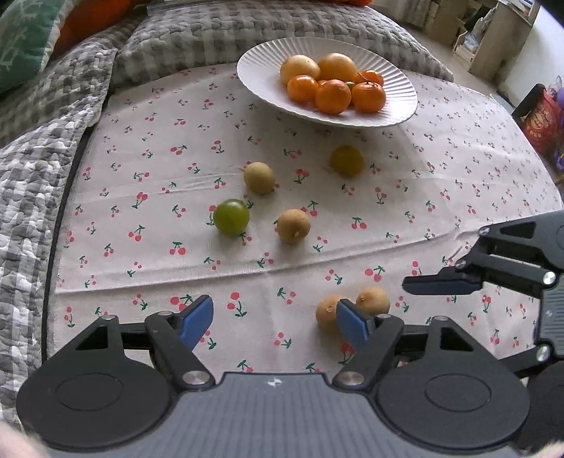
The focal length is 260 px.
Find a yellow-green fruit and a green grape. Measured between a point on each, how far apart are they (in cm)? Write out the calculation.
Yellow-green fruit: at (259, 178), depth ≈ 21.2 cm
Green grape: at (232, 215), depth ≈ 19.5 cm
Gap across the image ≈ 3.7 cm
Depth gap = 21.2 - 19.5 = 1.7 cm
Distance = √(gap across the image² + depth gap²) = √(3.7² + 1.7²) = 4.1 cm
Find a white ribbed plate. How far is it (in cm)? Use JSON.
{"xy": [259, 64], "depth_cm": 26.6}
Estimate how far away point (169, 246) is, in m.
0.203
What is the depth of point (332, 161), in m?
0.229
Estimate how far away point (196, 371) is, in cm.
6.1
